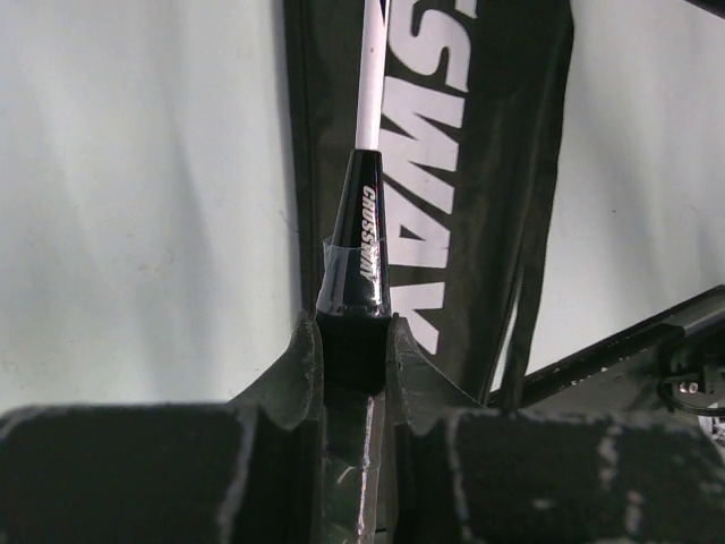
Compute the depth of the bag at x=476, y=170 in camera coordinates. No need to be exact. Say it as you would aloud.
Twenty-seven centimetres.
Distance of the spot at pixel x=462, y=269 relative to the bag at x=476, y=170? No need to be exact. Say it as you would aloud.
Six centimetres.
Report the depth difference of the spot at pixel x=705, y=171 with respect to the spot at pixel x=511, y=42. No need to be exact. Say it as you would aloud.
Eleven centimetres.
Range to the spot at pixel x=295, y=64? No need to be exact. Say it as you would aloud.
Twenty-four centimetres.
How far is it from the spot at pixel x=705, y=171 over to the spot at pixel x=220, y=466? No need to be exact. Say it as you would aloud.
Forty-seven centimetres.
